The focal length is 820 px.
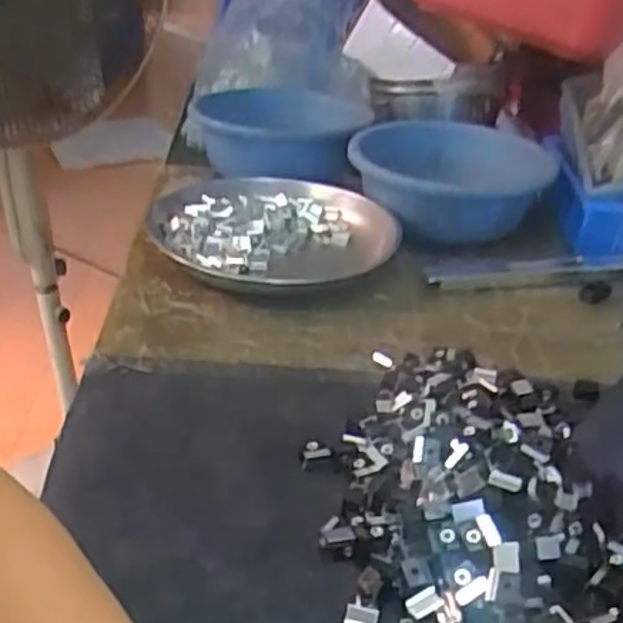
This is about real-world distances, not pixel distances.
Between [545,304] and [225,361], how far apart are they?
0.994ft

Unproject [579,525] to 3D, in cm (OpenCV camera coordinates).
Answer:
(14.8, 11.9, 44.9)

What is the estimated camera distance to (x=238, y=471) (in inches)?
19.58

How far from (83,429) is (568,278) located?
1.547 feet

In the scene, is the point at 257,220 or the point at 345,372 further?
the point at 257,220

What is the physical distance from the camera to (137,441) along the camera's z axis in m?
0.531

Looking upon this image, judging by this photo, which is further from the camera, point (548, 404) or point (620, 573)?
point (548, 404)

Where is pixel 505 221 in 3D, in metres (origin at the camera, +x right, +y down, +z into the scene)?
(0.189, -0.082, 0.849)

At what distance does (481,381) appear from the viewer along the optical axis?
0.603 meters

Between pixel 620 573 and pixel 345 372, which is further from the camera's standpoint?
pixel 345 372

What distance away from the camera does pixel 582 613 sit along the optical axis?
1.267 feet

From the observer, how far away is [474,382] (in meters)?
0.606

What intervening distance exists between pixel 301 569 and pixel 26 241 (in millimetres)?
1087

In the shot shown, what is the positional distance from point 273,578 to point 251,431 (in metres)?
0.135

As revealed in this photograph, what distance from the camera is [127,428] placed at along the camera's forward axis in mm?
549

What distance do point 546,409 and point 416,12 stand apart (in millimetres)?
610

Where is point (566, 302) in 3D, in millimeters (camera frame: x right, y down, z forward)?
(227, -3, 761)

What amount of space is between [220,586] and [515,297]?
0.447 metres

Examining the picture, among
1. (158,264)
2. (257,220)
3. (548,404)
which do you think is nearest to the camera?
(548,404)

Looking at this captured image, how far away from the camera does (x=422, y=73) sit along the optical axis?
103.4 centimetres

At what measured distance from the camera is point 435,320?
711mm

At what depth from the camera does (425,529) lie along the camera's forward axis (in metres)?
0.425

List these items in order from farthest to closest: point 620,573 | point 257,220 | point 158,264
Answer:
point 257,220, point 158,264, point 620,573
